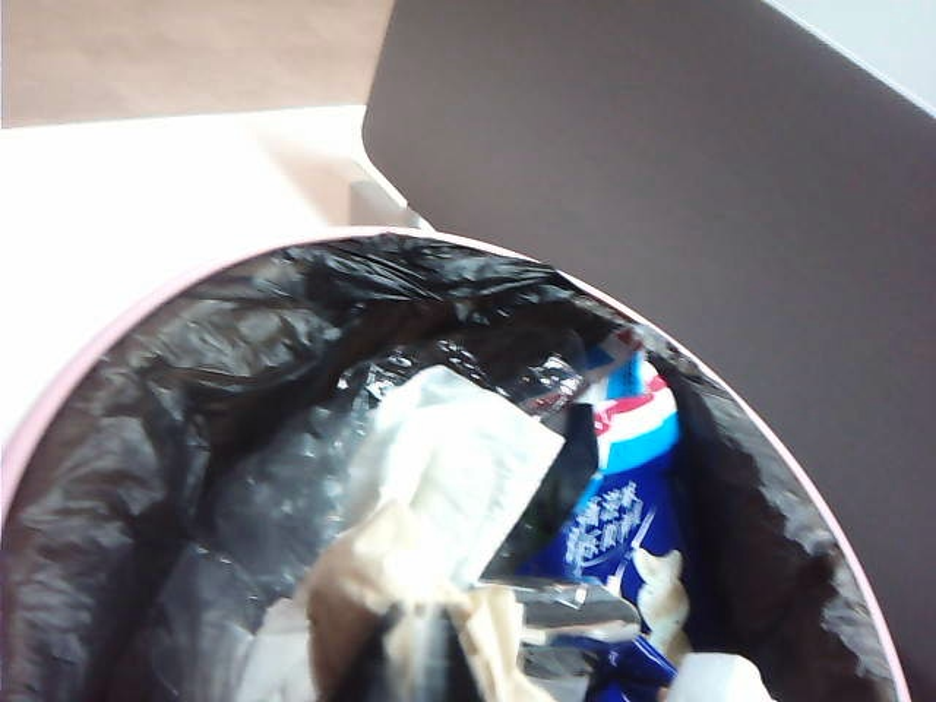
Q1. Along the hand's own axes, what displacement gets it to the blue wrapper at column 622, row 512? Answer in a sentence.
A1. Measured from the fingertips in the tool frame, the blue wrapper at column 622, row 512 lies 2.2 inches right, 3.3 inches down and 4.0 inches forward.

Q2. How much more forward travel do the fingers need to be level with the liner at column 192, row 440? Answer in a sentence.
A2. The remaining forward travel before the fingers are even with the liner at column 192, row 440 is 3.1 inches.

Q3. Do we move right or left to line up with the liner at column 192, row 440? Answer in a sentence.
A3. To grasp the liner at column 192, row 440, the jaws have to slide left.

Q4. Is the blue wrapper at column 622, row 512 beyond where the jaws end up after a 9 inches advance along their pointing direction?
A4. no

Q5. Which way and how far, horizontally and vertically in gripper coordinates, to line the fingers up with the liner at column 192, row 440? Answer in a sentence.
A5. The alignment correction needed for the liner at column 192, row 440 in the gripper's frame is 2.8 inches left and 1.4 inches down.

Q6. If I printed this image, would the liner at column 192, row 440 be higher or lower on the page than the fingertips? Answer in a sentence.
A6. The liner at column 192, row 440 is higher in the image.

